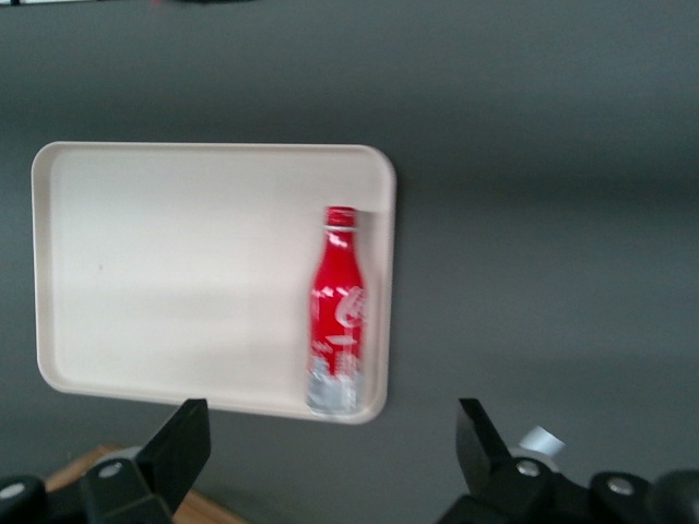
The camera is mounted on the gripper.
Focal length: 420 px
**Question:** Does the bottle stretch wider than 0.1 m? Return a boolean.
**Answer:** False

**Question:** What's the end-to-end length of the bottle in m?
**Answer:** 0.202 m

